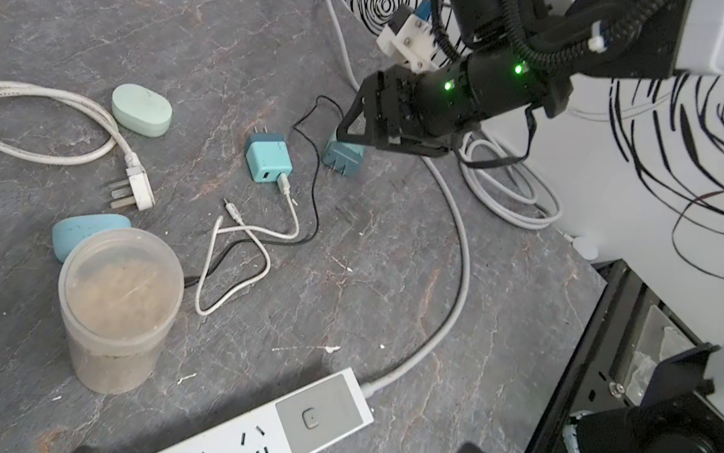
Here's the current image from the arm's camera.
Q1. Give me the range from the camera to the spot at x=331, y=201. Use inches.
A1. 18.9 in.

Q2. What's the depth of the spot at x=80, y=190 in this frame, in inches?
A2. 13.2 in.

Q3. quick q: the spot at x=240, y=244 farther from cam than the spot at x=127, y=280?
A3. Yes.

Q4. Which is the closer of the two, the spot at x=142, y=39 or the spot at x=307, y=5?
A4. The spot at x=142, y=39.

